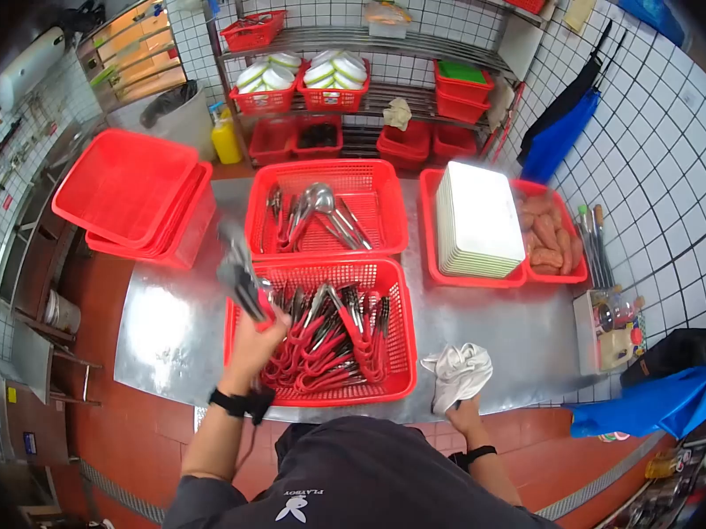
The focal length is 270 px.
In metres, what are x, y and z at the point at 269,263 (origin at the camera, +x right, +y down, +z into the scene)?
(-0.216, -0.003, 0.679)

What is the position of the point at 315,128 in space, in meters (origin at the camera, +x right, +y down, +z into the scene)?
(-0.318, -1.144, 2.056)

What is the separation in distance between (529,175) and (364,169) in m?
1.04

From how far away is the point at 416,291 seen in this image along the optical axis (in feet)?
2.49

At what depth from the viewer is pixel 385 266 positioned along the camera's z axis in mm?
678

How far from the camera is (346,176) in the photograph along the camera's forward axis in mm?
884

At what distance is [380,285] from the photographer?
2.368 feet

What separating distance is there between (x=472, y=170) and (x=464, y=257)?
285 mm

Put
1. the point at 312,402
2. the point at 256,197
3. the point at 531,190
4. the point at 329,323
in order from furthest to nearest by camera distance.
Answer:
1. the point at 531,190
2. the point at 256,197
3. the point at 329,323
4. the point at 312,402

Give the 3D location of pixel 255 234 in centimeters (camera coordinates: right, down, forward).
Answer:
(-26.5, -8.3, 70.6)

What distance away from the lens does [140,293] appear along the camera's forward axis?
2.391ft

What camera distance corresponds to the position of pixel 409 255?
0.82 metres

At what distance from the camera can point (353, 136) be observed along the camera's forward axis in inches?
91.20

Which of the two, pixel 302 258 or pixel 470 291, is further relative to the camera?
pixel 470 291

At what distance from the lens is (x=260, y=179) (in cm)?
78.5

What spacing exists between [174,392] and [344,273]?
0.63 meters

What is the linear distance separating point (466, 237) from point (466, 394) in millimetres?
382

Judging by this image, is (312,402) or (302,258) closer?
(312,402)

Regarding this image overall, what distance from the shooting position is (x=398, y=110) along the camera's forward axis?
1.54m

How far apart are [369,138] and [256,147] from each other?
1.02m

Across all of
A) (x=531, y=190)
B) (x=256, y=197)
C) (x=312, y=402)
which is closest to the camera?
(x=312, y=402)

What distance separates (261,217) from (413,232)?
47.1cm
